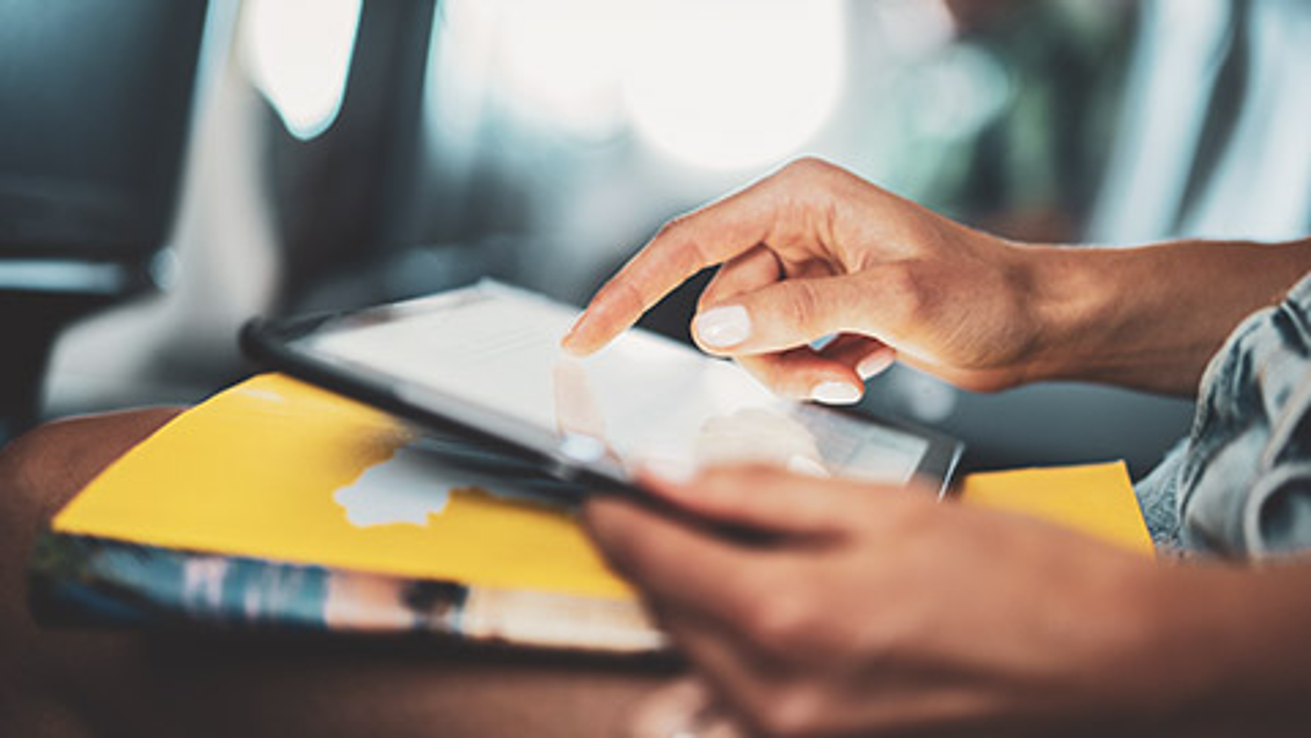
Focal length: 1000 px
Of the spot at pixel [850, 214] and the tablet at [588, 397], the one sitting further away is the spot at pixel [850, 214].
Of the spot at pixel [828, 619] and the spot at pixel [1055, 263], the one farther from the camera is the spot at pixel [1055, 263].
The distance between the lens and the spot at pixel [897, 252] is 36.4 centimetres.
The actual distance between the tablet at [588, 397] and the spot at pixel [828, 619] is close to 13.4 centimetres.
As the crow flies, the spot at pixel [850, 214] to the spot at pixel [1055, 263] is 8.0 centimetres.
